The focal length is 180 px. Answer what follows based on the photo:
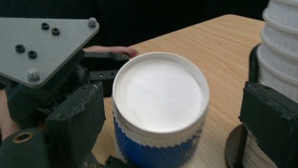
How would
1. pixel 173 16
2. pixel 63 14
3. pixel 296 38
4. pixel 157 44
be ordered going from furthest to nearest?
pixel 173 16 > pixel 63 14 > pixel 157 44 > pixel 296 38

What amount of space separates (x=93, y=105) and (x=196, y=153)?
18.2 centimetres

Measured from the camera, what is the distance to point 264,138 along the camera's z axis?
76 mm

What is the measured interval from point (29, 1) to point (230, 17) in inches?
37.31

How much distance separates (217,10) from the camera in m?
1.449

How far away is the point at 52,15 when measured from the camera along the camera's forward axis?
39.54 inches

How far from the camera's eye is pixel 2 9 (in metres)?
0.894

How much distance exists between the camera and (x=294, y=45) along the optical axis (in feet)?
0.333

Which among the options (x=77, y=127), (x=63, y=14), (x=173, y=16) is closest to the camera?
(x=77, y=127)

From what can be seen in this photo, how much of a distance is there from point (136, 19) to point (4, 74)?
1.212 m

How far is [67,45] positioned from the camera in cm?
12.4

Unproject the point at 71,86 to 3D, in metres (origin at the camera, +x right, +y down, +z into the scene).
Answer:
(-0.067, 0.002, 0.161)

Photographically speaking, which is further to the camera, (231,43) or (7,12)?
(7,12)

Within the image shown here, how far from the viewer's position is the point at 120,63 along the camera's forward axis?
19.0cm

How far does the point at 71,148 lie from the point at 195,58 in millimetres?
380

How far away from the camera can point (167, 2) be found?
128.3 centimetres

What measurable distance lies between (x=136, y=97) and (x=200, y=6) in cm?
148.4

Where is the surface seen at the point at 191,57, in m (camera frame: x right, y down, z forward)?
(0.098, -0.060, 0.416)

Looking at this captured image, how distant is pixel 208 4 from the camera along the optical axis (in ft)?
4.599

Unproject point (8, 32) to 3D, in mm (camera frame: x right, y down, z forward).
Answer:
(-90, -33, 120)

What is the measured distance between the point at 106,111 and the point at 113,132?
0.161 feet

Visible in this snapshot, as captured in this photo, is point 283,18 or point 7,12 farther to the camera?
point 7,12
